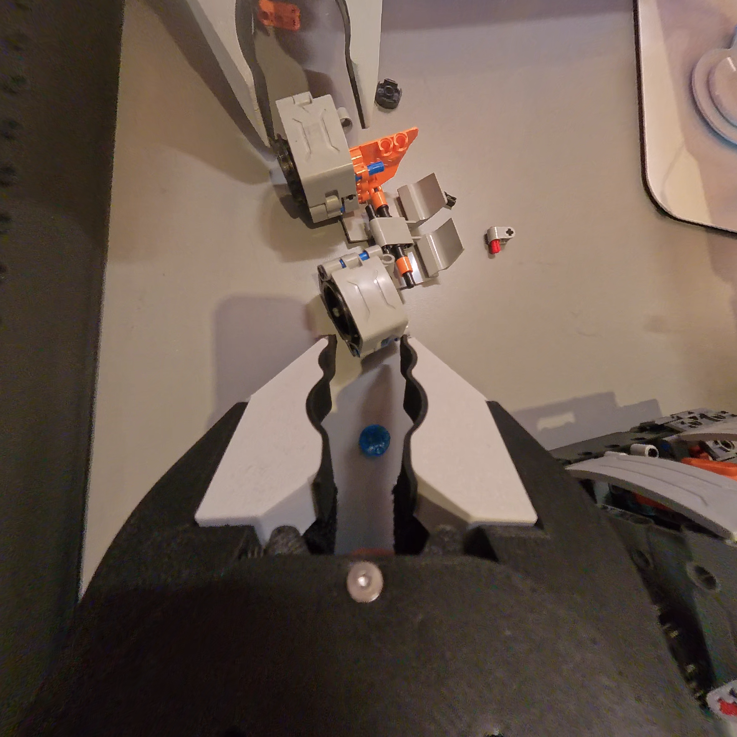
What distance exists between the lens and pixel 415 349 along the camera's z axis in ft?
0.391

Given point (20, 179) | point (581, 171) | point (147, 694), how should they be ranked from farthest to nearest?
point (581, 171)
point (20, 179)
point (147, 694)

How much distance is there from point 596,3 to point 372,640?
0.415 meters

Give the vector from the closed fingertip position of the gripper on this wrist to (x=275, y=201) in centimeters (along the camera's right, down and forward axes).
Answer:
(-5.2, -7.7, 1.8)

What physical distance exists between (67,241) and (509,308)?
0.225 m

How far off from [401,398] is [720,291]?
0.824 feet

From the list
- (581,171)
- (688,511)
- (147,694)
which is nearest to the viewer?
(147,694)

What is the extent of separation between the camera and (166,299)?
15.3cm

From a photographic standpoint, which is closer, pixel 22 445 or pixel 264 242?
pixel 22 445

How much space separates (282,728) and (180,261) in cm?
17.6

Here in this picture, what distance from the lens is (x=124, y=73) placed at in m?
0.164

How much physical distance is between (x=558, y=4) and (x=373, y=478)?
1.197 ft

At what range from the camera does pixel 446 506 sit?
66mm

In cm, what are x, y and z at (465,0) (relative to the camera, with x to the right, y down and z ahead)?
(6.7, -25.6, 21.5)

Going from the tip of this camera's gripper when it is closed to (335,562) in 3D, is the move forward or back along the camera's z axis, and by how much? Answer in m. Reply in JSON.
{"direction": "back", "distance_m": 0.101}

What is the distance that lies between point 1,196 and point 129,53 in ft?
0.354

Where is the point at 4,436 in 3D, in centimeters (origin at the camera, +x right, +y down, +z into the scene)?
(-13.7, 2.6, 11.7)

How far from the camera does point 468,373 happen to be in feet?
0.584

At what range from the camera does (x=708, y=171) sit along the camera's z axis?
23.1cm

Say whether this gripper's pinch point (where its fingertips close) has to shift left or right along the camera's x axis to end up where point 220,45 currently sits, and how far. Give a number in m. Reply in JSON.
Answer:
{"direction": "left", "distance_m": 0.063}

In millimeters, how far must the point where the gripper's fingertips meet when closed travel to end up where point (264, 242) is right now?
79

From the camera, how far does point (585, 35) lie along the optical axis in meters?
0.233

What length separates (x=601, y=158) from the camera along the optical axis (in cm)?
21.9

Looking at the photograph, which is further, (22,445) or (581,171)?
(581,171)

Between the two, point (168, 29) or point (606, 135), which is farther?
point (606, 135)

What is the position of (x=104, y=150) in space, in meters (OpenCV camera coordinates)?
(-0.130, -0.107, 0.152)

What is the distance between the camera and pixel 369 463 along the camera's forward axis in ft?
0.527
